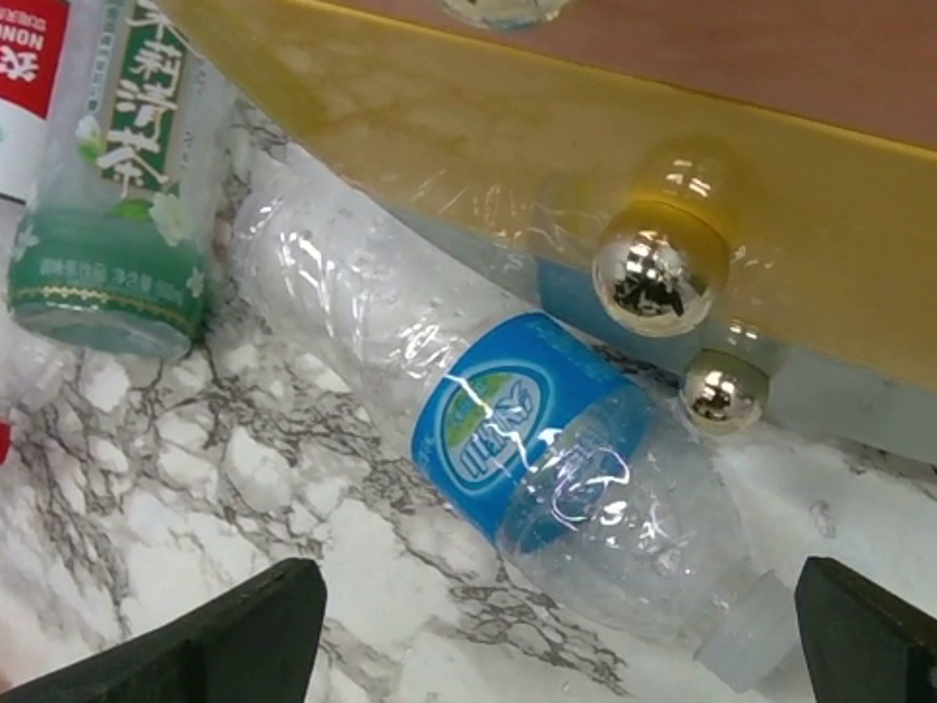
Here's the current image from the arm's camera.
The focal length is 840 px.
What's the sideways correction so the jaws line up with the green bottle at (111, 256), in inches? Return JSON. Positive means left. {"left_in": 6.4}
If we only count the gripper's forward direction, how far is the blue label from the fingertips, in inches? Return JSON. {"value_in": 3.4}
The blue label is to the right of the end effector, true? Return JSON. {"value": false}
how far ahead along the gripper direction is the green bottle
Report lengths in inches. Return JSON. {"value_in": 6.6}
